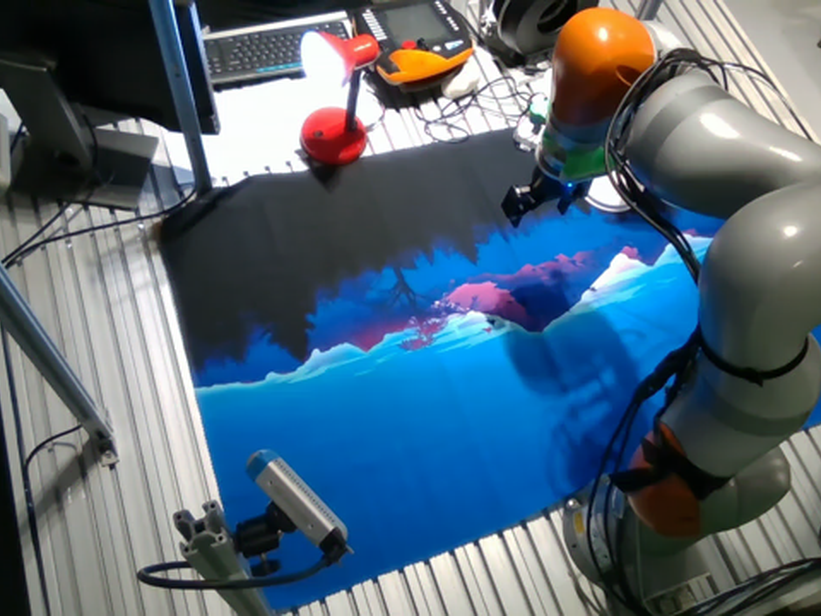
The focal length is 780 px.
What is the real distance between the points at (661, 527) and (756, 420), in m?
0.205
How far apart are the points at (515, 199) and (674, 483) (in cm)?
51.5
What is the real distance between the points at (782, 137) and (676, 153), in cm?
10.5
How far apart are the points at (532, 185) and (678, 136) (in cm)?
41.6
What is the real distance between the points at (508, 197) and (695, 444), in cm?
51.9
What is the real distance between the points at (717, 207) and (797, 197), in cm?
12.6
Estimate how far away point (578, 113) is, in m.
1.030
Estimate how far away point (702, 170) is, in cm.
82.7
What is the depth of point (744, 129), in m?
0.816
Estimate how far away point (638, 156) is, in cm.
89.2
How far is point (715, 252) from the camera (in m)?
0.740
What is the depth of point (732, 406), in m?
0.851
